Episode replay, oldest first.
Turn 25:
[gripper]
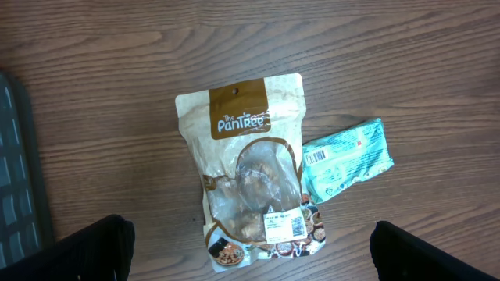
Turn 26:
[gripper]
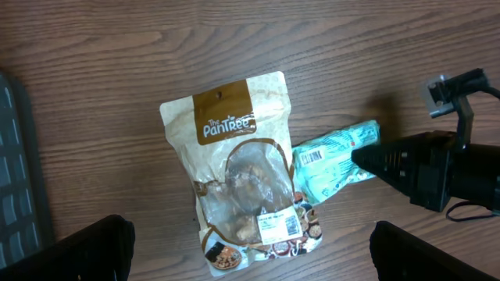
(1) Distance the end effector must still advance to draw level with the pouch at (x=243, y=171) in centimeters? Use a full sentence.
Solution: In the gripper's forward direction, the gap from the tips to the pouch at (x=243, y=171) measures 18.2 cm.
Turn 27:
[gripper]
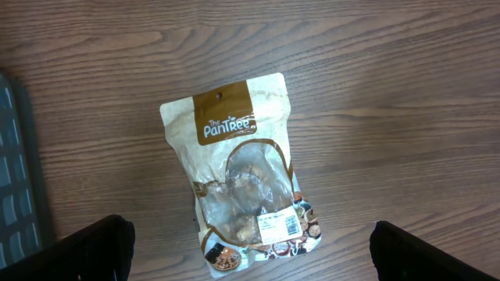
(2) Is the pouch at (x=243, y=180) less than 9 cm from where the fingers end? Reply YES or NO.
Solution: NO
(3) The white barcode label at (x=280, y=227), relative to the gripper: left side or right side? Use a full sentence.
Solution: From the hand's current position, the white barcode label at (x=280, y=227) is to the right.
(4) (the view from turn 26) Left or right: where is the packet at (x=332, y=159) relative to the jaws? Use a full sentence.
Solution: To center on the packet at (x=332, y=159), the arm must translate right.
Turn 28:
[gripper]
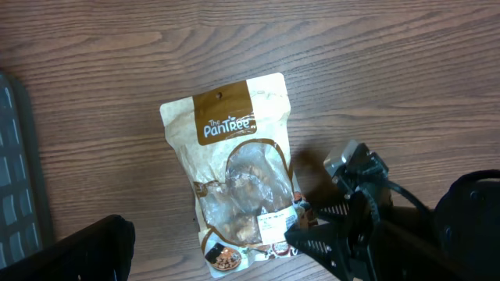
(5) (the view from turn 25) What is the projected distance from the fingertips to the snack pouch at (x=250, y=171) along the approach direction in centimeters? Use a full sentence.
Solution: The fingertips would draw level with the snack pouch at (x=250, y=171) after a forward move of 18.3 cm.
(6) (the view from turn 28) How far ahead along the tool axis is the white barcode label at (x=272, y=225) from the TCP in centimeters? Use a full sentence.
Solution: The along-axis distance from the fingertips to the white barcode label at (x=272, y=225) works out to 15.5 cm.
